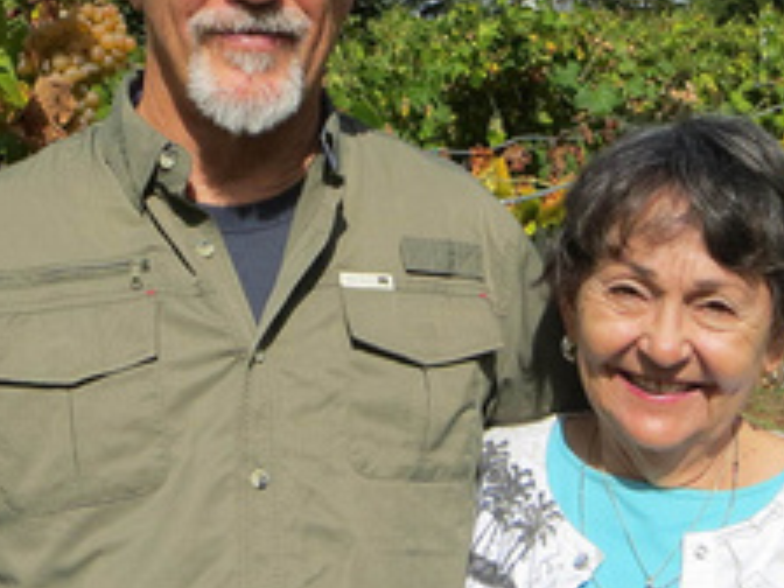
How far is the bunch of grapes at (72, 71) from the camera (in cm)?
224.9
